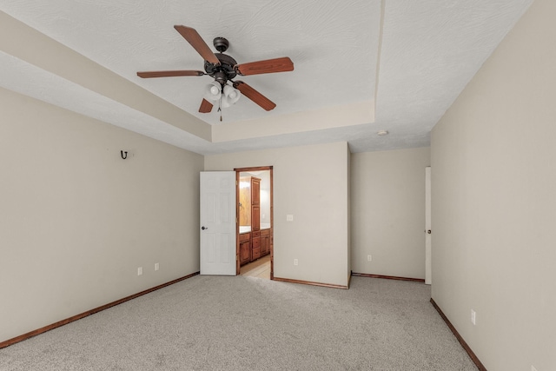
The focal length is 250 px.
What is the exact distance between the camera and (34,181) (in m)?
2.61

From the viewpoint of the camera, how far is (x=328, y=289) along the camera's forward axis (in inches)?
157

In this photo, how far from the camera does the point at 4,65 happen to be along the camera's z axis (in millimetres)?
1980

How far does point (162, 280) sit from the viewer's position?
415 cm

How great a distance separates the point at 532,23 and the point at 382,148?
3.29 meters

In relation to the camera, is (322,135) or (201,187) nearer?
(322,135)

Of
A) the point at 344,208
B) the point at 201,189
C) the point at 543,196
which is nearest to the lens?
the point at 543,196

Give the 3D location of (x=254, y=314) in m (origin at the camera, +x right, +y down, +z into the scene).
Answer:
(-0.29, 1.59, 3.10)

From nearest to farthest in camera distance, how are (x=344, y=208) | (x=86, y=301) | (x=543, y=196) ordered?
(x=543, y=196)
(x=86, y=301)
(x=344, y=208)

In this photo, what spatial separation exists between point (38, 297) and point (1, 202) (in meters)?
1.04

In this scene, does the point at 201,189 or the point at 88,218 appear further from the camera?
the point at 201,189

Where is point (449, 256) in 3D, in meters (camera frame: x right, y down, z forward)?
(1.85, 0.77, 2.71)

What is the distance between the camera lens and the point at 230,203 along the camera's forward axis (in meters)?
4.86

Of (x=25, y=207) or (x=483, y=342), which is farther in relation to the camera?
(x=25, y=207)

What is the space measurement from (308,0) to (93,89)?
211 cm

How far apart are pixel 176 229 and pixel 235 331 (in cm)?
240

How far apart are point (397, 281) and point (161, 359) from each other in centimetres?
384

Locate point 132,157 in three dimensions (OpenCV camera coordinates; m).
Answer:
(-2.13, -0.41, 3.69)

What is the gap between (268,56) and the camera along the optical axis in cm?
225

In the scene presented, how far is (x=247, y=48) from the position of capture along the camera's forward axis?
6.95 ft

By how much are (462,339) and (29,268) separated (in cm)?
429

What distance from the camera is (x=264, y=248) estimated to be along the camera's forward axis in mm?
6598

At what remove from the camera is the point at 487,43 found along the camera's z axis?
1.67 metres
